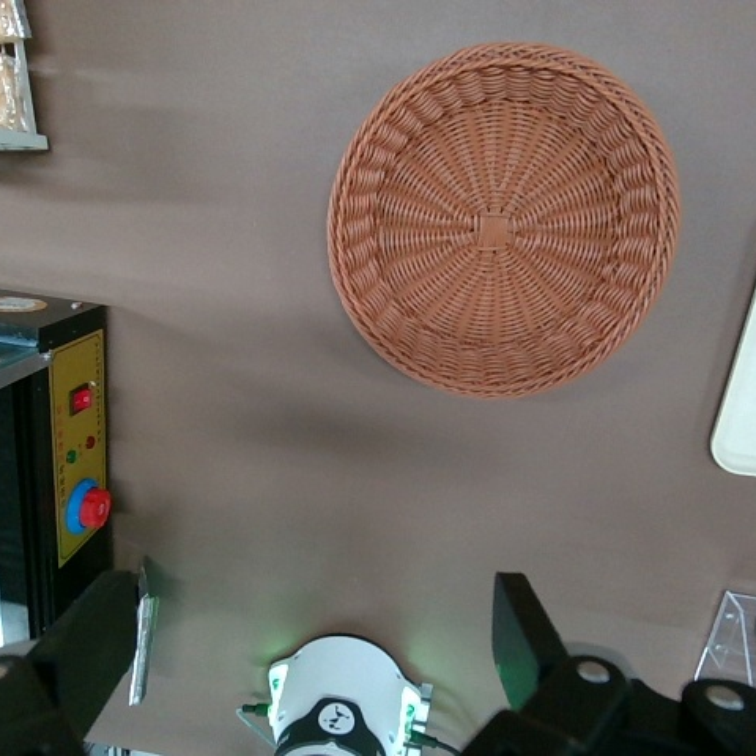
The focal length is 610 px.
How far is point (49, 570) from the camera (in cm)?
60.7
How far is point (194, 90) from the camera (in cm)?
56.4
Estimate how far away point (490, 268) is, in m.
0.57
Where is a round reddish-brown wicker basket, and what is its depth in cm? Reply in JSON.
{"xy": [506, 200], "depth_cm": 54.9}
